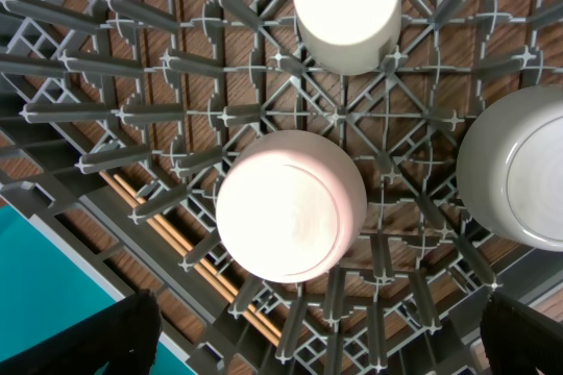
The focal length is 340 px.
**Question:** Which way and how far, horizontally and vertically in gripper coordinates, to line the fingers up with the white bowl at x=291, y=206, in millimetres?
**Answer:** left 20 mm / down 37 mm

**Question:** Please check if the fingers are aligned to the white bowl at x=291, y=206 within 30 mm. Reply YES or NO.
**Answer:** NO

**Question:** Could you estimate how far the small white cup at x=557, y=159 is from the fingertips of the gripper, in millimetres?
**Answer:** 190 mm

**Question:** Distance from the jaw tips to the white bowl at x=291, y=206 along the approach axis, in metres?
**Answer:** 0.132 m

